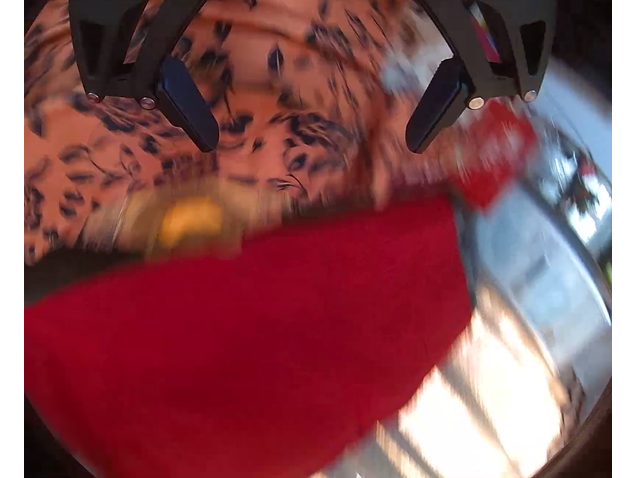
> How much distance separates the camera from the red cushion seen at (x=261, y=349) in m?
0.275 metres.
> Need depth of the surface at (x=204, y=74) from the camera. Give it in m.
0.144 metres.
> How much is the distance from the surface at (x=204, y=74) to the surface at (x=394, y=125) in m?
0.285 metres.
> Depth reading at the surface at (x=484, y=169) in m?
0.480 metres.
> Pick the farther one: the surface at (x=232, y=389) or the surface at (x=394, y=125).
The surface at (x=394, y=125).
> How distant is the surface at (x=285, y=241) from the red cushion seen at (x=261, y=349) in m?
0.166 metres.
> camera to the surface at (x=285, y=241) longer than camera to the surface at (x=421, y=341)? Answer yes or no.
No.
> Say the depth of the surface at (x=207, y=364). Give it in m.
0.230 metres.
